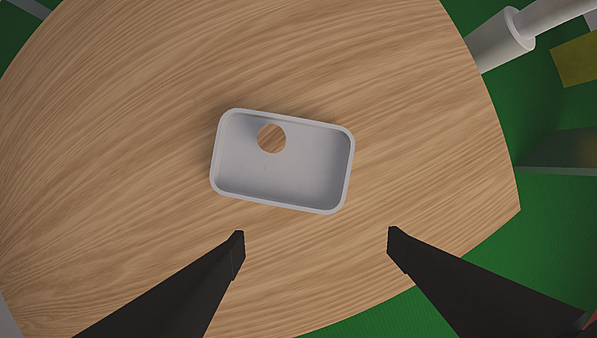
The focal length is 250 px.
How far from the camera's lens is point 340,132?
26.8 centimetres

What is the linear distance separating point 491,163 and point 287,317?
353 mm

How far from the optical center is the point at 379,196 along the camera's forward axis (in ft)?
0.91

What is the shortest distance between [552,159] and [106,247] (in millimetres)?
1973

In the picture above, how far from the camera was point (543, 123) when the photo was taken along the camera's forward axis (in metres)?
1.23

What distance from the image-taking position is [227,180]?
0.892 ft

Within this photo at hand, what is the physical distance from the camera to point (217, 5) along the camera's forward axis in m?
0.27

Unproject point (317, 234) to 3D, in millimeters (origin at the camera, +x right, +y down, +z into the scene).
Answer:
(22, 76, 277)

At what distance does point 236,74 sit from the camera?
272 millimetres

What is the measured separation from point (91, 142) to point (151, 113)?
121 millimetres

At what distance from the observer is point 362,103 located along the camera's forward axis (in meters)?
0.27

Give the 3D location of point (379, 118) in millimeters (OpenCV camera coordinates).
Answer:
(96, -59, 275)

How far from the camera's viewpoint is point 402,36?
0.894 feet

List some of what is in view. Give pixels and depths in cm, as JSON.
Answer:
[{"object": "cylinder", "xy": [271, 139], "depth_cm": 24.4}, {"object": "tray", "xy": [286, 172], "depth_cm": 27.2}]

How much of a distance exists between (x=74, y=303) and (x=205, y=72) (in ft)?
1.60
